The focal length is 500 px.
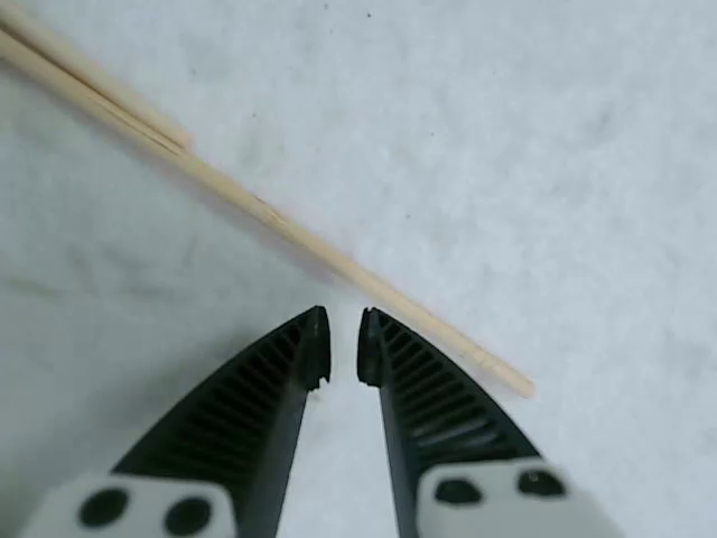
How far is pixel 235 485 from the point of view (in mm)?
79

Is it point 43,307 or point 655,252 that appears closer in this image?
point 43,307

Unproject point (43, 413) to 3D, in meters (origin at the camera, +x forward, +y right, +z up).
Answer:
(0.138, -0.089, -0.039)

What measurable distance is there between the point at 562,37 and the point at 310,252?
0.403 feet

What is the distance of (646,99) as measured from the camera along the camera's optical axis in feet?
0.642

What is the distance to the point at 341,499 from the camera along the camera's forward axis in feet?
0.529

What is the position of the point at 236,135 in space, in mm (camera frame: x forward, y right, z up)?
(155, -41, 41)

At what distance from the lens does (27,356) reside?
138 millimetres

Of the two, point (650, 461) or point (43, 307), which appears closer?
point (43, 307)

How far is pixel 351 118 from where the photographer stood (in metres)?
0.165

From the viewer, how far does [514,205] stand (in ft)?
0.588

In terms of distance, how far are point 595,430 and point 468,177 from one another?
10.6cm

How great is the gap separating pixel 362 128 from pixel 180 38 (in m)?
0.060

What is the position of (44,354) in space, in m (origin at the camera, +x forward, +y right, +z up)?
(0.140, -0.090, -0.023)

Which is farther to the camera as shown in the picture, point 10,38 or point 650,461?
point 650,461

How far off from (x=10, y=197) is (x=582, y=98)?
188 mm

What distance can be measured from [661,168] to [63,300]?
212mm

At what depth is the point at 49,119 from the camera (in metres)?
0.141

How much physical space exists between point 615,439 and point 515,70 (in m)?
0.142

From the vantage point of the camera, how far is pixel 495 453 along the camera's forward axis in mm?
87

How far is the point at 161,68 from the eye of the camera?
0.150 meters
